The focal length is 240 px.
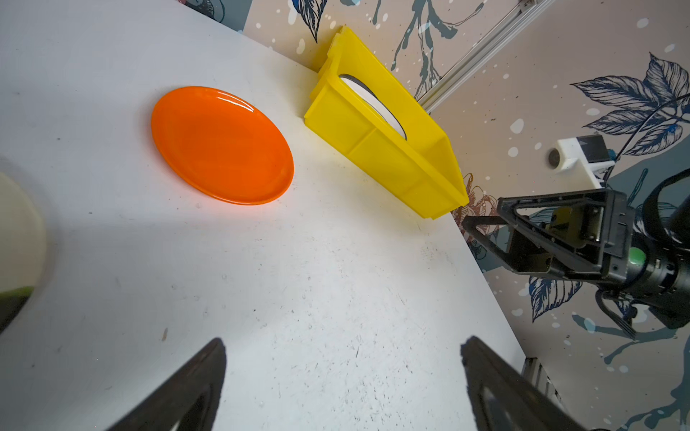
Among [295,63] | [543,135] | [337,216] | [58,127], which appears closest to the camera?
[58,127]

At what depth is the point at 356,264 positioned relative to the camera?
0.342 m

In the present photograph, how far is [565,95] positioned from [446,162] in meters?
0.300

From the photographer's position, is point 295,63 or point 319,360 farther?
point 295,63

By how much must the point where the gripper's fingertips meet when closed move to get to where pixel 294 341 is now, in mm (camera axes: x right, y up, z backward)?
(-47, -68, -139)

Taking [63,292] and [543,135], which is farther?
[543,135]

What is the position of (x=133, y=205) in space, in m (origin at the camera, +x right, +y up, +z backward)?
(-0.174, 0.004, -0.200)

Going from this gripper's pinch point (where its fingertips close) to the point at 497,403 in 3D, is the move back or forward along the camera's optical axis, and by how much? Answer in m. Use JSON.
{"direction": "back", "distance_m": 0.019}

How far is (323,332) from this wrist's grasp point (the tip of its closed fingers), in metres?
0.180

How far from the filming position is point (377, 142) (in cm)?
41.4

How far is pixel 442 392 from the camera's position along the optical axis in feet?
1.104

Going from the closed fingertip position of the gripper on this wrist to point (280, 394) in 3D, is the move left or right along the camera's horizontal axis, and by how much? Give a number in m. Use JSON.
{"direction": "left", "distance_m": 0.053}

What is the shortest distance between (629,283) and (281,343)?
32.1 cm

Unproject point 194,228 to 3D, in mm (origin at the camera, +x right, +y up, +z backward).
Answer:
(-137, -16, -223)

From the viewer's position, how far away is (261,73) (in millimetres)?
402

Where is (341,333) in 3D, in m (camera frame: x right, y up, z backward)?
(-0.002, -0.130, -0.274)

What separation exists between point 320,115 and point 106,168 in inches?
10.85

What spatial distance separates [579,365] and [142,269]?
840 millimetres

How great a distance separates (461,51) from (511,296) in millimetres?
641

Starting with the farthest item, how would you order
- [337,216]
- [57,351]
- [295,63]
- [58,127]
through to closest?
1. [295,63]
2. [337,216]
3. [58,127]
4. [57,351]

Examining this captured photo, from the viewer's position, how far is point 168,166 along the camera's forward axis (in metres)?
0.235

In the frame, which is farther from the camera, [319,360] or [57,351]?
[319,360]

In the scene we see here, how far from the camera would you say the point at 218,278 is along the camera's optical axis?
21.6cm

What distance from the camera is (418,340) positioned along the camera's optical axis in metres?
0.354

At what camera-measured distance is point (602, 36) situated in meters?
0.516

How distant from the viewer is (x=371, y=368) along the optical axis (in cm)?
27.9

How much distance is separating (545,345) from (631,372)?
0.450 ft
